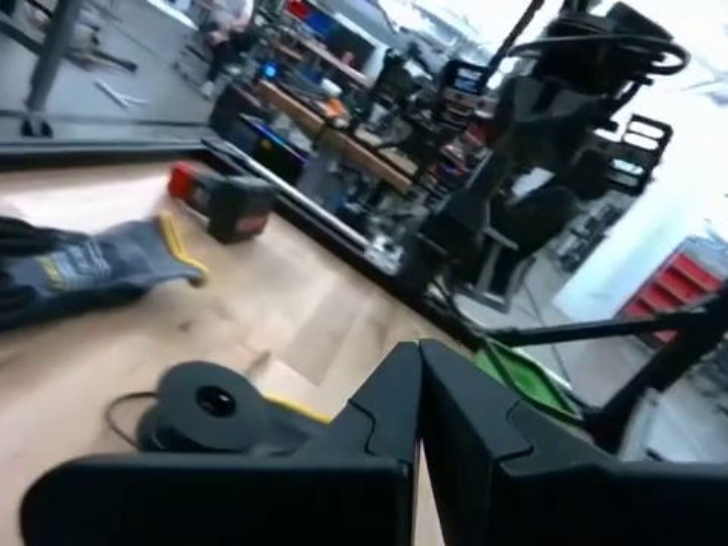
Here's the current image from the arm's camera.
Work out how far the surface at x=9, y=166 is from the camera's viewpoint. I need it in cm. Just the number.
42
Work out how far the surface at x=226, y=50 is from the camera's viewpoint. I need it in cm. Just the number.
447
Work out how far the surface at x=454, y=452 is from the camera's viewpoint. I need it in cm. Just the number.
7
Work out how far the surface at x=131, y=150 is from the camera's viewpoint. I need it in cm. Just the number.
56
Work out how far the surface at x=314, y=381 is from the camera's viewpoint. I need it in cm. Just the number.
42
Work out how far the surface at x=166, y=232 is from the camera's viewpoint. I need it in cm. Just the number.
40
